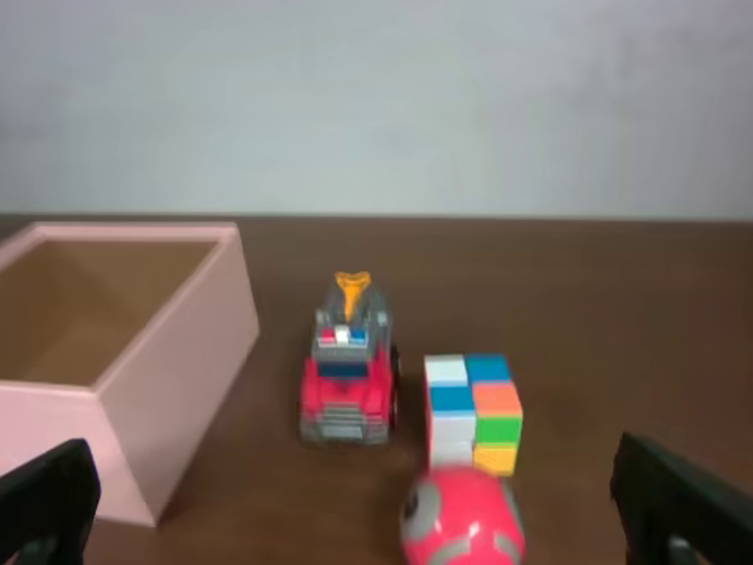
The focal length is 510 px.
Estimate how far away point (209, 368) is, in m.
0.354
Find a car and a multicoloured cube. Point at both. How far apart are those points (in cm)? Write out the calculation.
Car: pixel (352, 363), depth ≈ 31.2 cm
Multicoloured cube: pixel (474, 400), depth ≈ 28.7 cm
Gap across the image ≈ 7.1 cm
Depth gap = 31.2 - 28.7 = 2.5 cm
Total distance = √(gap across the image² + depth gap²) = √(7.1² + 2.5²) = 7.5 cm
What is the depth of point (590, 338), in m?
0.404
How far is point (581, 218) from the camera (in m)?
0.585
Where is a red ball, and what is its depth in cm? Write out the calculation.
Position in the image: (460, 510)
Edge pixels: (403, 515), (518, 515)
Size in the image = 518 - 403 = 115 px
Real size ≈ 5.2 cm
Depth = focal length × real size / size in the image = 510 × 5.2 / 115 = 23.1 cm
